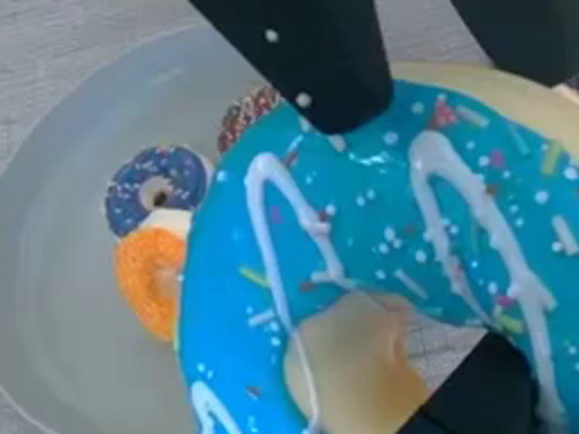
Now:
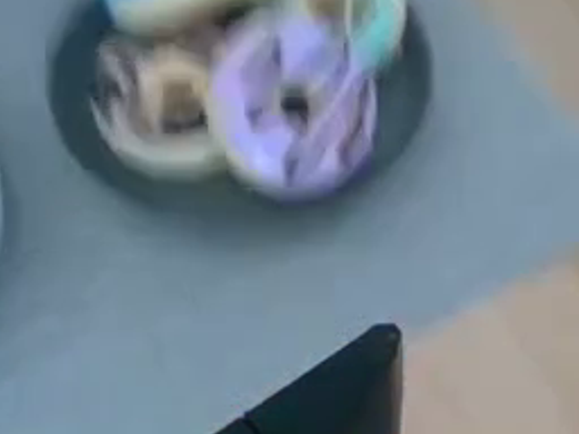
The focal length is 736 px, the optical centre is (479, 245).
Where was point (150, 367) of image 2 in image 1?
hidden
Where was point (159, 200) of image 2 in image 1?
out of view
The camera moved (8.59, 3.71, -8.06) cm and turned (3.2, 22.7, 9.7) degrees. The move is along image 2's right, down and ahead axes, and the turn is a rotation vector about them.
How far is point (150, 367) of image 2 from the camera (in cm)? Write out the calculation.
Match in image 1: hidden, so can't triangulate
Estimated depth ≈ 32.8 cm
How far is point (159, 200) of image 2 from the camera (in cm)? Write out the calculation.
Match in image 1: out of view, so can't triangulate
Estimated depth ≈ 36.5 cm
